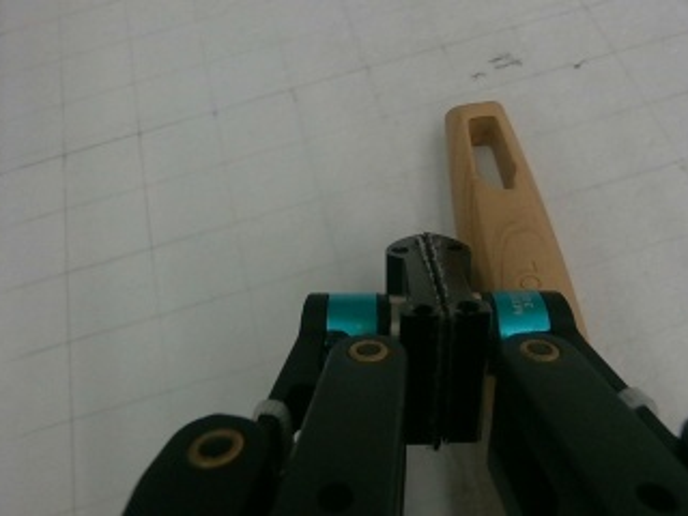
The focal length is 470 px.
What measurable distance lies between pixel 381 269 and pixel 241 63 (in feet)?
0.272

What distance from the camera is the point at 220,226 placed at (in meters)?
0.130

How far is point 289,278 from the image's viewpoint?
0.122 meters

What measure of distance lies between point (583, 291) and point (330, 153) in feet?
0.250

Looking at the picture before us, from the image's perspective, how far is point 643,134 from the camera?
122 millimetres

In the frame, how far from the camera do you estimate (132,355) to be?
0.120 meters

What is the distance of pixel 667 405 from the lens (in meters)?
0.098

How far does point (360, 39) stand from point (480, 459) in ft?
0.409

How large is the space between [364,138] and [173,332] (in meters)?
0.073

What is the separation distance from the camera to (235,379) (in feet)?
0.375

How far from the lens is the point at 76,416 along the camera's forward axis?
11.7cm

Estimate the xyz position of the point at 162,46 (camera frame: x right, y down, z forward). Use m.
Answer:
(-0.059, -0.070, 0.157)

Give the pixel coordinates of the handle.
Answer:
(491, 170)

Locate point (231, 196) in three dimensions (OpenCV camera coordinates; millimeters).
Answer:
(-31, -17, 133)

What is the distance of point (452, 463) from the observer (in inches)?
3.91

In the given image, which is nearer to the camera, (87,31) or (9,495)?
(9,495)

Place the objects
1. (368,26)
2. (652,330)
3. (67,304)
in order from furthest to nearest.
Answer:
(368,26) → (67,304) → (652,330)

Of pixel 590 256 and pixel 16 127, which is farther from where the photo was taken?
pixel 16 127
